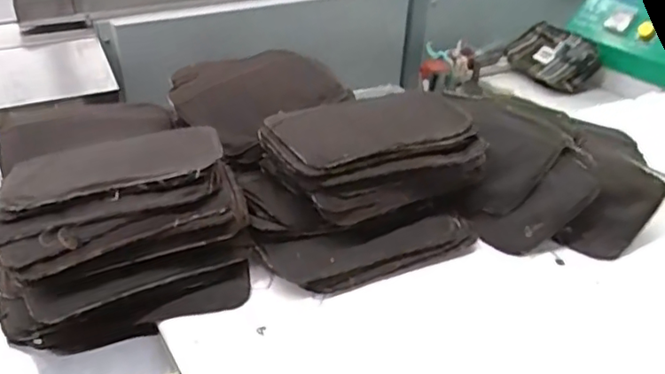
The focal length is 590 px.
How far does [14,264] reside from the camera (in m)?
0.449

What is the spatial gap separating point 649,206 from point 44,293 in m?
0.585

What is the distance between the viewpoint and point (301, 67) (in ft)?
2.407

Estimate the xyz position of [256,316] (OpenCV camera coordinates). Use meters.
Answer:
(-0.064, 0.110, 0.490)

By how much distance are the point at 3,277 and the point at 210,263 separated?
0.178 meters

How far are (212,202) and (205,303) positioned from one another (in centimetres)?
8.8

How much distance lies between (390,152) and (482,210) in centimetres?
13.3

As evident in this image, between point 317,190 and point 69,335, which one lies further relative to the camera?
point 317,190

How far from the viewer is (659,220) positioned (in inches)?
26.12

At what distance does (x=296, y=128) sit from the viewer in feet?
1.961

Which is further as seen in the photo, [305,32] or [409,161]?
[305,32]

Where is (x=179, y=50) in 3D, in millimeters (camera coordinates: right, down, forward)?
(-299, -265, 1144)

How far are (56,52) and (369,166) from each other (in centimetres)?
71.3

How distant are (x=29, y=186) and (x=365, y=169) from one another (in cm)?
30.3

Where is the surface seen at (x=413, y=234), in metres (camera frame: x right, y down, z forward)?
(0.077, 0.046, 0.576)

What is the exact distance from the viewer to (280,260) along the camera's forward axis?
0.532 meters

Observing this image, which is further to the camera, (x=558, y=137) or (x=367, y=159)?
(x=558, y=137)

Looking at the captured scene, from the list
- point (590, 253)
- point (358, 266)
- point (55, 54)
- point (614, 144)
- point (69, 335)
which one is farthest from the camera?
point (55, 54)

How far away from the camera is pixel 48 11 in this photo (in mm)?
1034

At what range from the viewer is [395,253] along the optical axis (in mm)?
555

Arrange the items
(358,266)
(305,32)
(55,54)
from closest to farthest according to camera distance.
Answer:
(358,266) → (55,54) → (305,32)

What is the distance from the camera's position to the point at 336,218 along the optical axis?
1.824ft

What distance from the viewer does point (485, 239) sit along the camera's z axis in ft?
1.988
